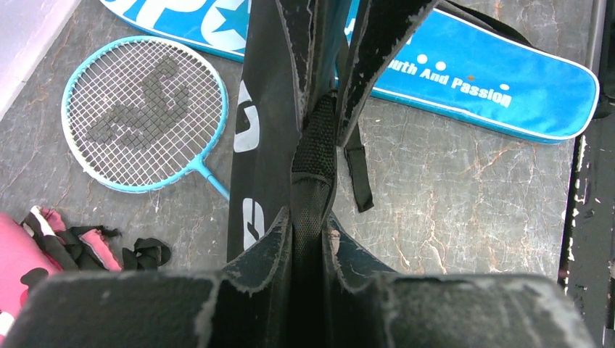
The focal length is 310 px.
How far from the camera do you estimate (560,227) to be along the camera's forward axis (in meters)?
0.335

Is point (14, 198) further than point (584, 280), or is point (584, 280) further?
point (14, 198)

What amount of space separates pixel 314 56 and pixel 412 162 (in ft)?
0.973

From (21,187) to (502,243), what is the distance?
56.9 cm

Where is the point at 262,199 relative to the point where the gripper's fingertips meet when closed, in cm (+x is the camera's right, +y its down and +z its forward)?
(-3.2, -0.3, 6.2)

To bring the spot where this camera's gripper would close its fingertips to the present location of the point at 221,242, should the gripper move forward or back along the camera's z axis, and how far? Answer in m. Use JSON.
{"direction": "forward", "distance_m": 0.202}

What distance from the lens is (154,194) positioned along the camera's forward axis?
0.372 metres

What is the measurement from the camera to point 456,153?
0.366 m

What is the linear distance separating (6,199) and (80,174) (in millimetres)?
91

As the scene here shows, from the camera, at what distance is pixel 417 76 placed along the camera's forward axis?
37.9cm

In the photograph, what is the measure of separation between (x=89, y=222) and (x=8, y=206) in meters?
0.108

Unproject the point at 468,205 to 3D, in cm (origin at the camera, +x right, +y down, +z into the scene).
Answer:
(17.3, 3.4, 34.8)

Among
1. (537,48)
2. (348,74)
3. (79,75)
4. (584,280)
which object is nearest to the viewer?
(348,74)

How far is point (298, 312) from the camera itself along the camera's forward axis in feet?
0.317

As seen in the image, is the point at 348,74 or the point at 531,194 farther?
the point at 531,194

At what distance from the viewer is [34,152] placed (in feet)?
1.304

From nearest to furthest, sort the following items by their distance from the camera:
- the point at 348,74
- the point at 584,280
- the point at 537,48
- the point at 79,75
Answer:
1. the point at 348,74
2. the point at 584,280
3. the point at 537,48
4. the point at 79,75

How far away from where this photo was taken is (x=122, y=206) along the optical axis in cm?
37.0

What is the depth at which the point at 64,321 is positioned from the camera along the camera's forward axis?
1.21 inches

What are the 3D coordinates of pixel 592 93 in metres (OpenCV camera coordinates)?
(0.315, -0.091, 0.350)

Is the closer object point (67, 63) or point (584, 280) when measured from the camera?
point (584, 280)

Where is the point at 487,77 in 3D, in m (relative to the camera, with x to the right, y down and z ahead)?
(0.211, -0.118, 0.375)

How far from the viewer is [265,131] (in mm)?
216

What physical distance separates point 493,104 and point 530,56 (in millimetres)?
83

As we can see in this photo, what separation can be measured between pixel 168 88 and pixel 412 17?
0.395 m

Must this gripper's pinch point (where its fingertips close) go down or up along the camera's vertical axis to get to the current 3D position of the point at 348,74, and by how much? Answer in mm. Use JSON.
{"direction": "up", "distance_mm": 49}

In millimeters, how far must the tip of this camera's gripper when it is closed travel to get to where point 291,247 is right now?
51
